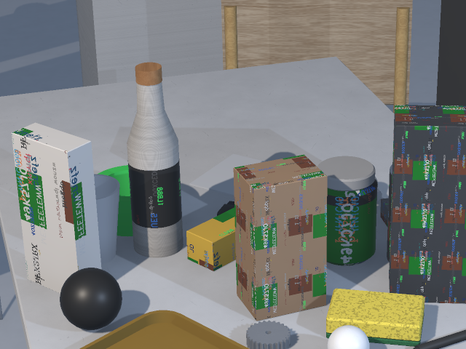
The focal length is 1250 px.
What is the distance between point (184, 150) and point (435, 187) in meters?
0.528

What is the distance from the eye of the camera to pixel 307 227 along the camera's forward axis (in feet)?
4.359

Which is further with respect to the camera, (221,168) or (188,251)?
(221,168)

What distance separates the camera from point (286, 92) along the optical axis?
1952 mm

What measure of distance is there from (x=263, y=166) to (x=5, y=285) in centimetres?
209.4

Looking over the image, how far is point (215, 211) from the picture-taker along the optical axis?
62.70 inches

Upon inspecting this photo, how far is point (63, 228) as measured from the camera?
4.491 ft

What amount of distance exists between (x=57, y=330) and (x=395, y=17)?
158.3 cm

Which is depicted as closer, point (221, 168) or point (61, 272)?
point (61, 272)

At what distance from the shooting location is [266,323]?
1.324 m

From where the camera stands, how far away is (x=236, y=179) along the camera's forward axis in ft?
4.375

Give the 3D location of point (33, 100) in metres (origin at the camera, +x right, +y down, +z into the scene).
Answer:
(-0.311, -0.115, 1.947)

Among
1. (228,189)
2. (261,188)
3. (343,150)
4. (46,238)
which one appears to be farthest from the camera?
(343,150)

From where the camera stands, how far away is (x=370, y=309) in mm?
1322

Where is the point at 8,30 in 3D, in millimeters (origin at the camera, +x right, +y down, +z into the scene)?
(-934, -601, 5196)

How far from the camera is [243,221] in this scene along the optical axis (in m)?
1.335

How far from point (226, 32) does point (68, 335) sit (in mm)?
1539
